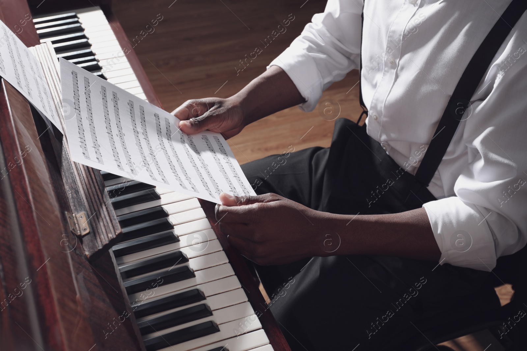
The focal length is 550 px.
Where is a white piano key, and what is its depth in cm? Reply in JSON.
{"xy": [215, 316], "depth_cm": 67.3}
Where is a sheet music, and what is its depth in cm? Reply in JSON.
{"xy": [144, 141], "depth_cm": 69.9}
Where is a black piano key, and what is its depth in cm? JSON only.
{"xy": [174, 319], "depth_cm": 66.1}
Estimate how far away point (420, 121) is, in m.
0.82
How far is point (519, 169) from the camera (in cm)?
70.8
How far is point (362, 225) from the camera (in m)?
0.78
